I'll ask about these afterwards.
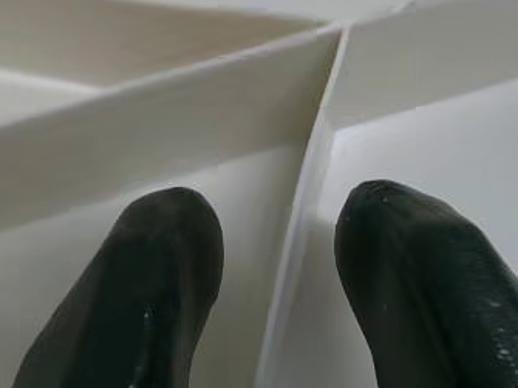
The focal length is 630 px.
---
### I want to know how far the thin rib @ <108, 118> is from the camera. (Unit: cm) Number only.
12

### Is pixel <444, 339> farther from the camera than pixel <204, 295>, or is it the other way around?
pixel <204, 295>

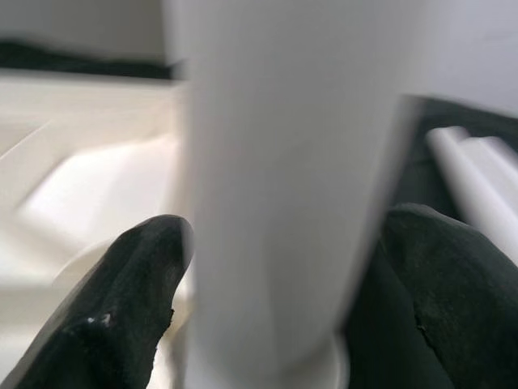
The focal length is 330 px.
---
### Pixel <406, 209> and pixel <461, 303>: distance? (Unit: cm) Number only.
3

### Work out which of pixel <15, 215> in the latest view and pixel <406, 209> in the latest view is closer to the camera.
pixel <406, 209> in the latest view

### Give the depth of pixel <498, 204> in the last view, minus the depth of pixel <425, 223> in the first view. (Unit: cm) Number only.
14

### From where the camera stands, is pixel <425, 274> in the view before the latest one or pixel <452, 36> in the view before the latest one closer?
pixel <425, 274> in the view before the latest one

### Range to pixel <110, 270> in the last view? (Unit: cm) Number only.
6

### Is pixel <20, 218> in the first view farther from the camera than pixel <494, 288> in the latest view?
Yes.

